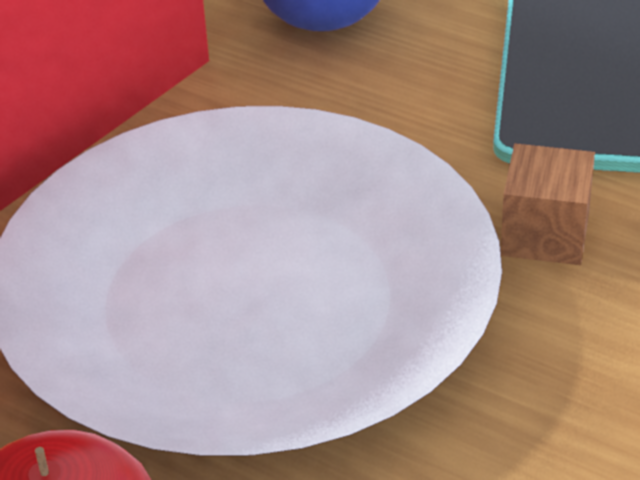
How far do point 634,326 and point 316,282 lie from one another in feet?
0.40

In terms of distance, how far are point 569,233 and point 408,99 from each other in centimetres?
12.6

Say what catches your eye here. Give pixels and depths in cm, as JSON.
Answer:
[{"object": "block", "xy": [547, 204], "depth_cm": 60.7}]

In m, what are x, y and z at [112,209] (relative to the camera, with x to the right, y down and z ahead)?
(-0.084, -0.012, 0.642)

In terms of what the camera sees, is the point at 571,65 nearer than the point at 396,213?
No

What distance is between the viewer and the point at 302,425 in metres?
0.54

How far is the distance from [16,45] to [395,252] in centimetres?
17.1

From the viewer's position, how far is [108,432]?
1.758 feet

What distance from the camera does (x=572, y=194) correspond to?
1.991ft

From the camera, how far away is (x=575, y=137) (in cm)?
67.1

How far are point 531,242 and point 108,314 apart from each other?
167 millimetres

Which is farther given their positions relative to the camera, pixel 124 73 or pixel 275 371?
pixel 124 73

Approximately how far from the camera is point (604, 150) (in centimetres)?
66.4

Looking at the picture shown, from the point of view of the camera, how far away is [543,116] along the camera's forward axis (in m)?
0.68

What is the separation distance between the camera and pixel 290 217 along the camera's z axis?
0.65 metres

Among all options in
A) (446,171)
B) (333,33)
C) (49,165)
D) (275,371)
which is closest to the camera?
(275,371)

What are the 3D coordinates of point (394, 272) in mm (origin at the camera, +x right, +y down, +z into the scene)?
(29, 13, 617)

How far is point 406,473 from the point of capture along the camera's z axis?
54.8 cm
